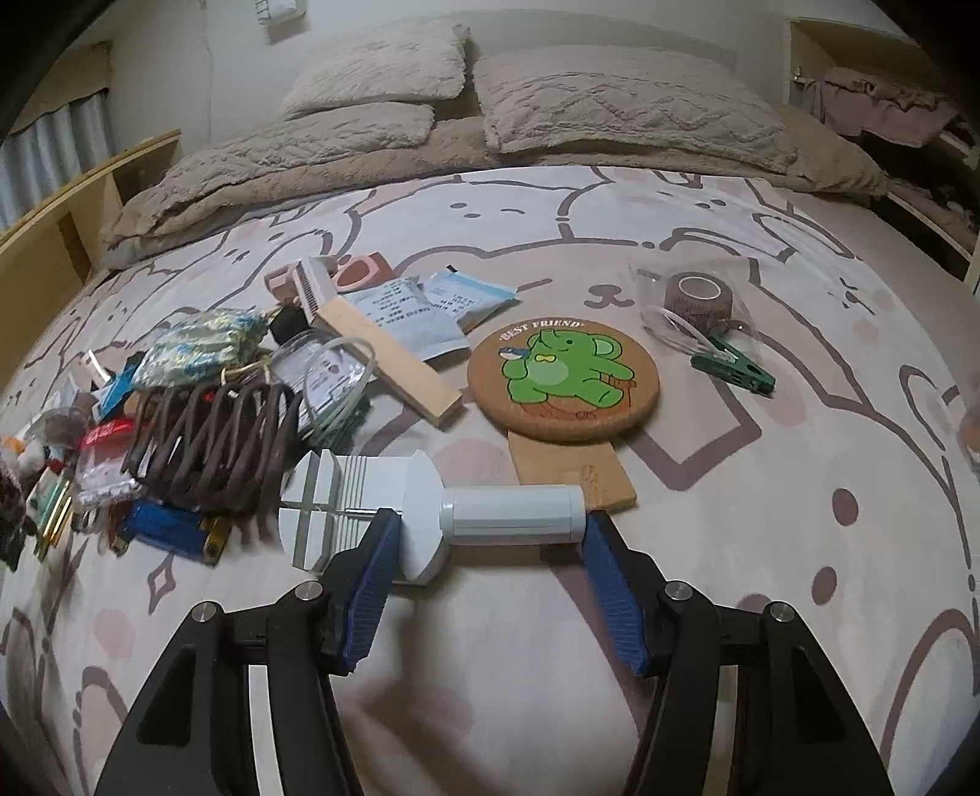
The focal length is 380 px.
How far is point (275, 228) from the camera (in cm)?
43.2
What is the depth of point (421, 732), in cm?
8.8
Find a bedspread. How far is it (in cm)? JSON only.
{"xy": [478, 667], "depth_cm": 10.3}
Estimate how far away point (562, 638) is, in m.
0.108
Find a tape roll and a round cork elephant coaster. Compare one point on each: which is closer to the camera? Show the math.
Tape roll: pixel (699, 297), depth ≈ 19.8 cm
Round cork elephant coaster: pixel (556, 379), depth ≈ 17.5 cm
Compare the depths: 17.5 < 19.8
Answer: round cork elephant coaster
